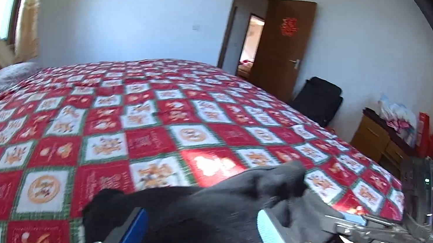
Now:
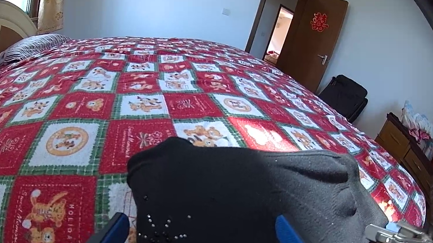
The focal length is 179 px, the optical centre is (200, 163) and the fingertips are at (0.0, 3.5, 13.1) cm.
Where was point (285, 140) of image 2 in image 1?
[238, 165]
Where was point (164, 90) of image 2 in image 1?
[125, 127]
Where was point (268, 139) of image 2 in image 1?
[218, 168]
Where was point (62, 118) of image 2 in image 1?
[38, 166]
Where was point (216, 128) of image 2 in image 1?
[168, 164]
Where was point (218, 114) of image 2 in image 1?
[172, 148]
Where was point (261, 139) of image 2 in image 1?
[210, 170]
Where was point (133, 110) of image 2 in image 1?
[96, 153]
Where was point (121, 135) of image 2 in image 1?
[86, 181]
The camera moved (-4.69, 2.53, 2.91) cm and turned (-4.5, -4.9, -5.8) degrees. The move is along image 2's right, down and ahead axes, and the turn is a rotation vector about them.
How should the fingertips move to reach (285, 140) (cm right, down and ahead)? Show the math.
Same point in image 1: (238, 165)
Lens distortion: too large to triangulate
Depth ≈ 25.8 cm
Right of the camera ≈ 13.4 cm
Down from the camera ≈ -3.6 cm
Offset = (right, down, depth) − fingertips = (13.4, -3.6, 25.8) − (0.0, 3.5, 13.1) = (13.4, -7.1, 12.7) cm
Between the fingers? no
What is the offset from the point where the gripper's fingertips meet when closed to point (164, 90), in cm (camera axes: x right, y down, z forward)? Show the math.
Same point in image 1: (125, 127)
Lens distortion: too large to triangulate
Depth ≈ 31.7 cm
Right of the camera ≈ -7.0 cm
Down from the camera ≈ -14.0 cm
Offset = (right, down, depth) − fingertips = (-7.0, -14.0, 31.7) − (0.0, 3.5, 13.1) = (-7.0, -17.5, 18.6) cm
Between the fingers? no
